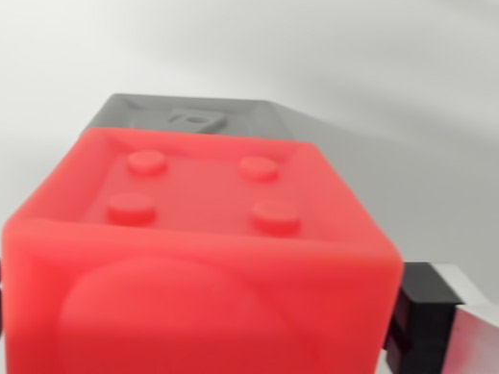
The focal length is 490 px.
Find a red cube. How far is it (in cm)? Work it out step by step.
Position in the image: (170, 253)
Edges: (3, 251), (396, 251)
Span in pixels = 396 − 3 = 393 px
True span ≈ 5.2 cm
Depth = focal length × true span / span in pixels = 490 × 5.2 / 393 = 6.5 cm
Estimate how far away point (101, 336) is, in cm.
6.9
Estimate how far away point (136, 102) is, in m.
0.160
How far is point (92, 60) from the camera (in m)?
0.161
